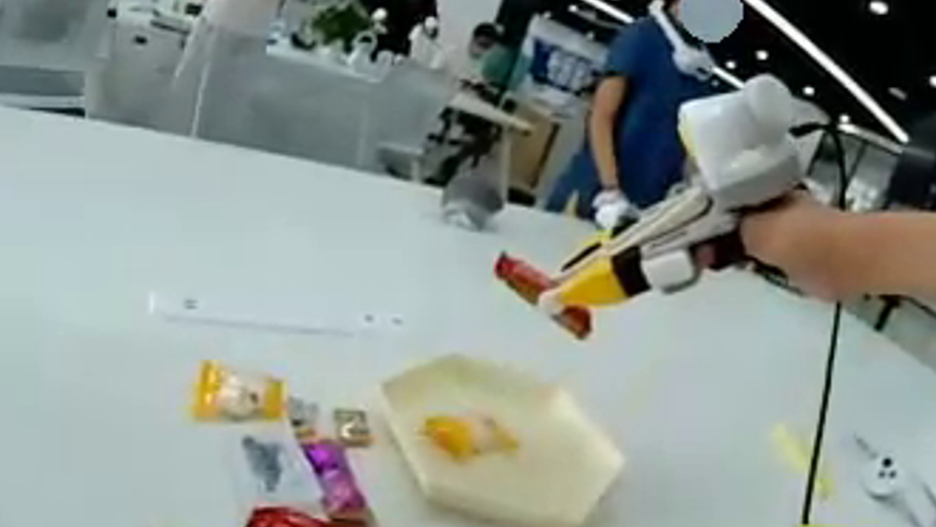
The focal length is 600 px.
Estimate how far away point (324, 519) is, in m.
0.34
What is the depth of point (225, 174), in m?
0.84
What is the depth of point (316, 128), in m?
1.27
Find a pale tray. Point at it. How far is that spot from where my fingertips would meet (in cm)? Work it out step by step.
Where the fingertips would meet: at (542, 494), depth ≈ 12.4 cm
Pale tray: at (548, 485), depth ≈ 47.2 cm
Forward = object depth − fingertip depth = 47.2 − 12.4 = 34.8 cm
Right of the fingertips ≈ -0.2 cm
Down from the fingertips ≈ 13.3 cm
Straight-line distance = √(forward² + right² + down²) = √(34.8² + (-0.2)² + 13.3²) = 37.3 cm
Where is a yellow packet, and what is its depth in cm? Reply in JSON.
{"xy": [228, 395], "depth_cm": 39.1}
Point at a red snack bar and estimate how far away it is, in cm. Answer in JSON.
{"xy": [270, 522], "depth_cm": 31.2}
